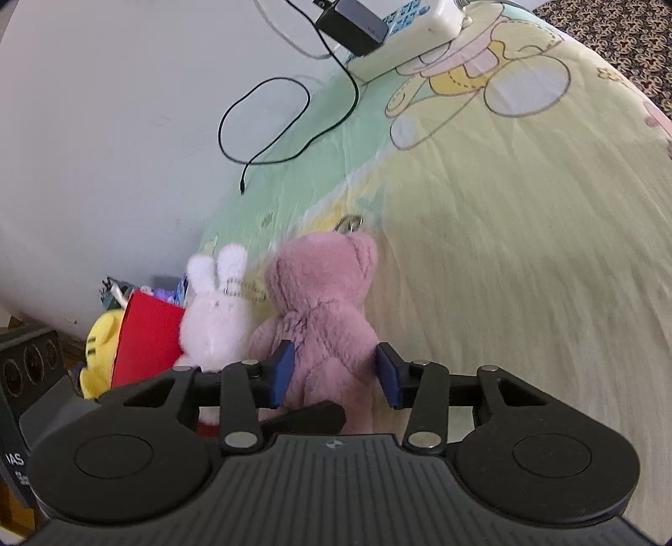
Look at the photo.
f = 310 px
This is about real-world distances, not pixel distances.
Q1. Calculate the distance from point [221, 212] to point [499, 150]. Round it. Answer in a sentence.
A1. Measured point to point, point [221, 212] and point [499, 150] are 0.62 meters apart.

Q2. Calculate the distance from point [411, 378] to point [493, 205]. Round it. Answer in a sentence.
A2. Measured point to point, point [411, 378] and point [493, 205] are 0.10 meters apart.

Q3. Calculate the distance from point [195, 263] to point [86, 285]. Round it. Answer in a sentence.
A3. Measured point to point, point [195, 263] and point [86, 285] are 1.23 meters apart.

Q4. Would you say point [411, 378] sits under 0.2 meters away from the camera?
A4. yes

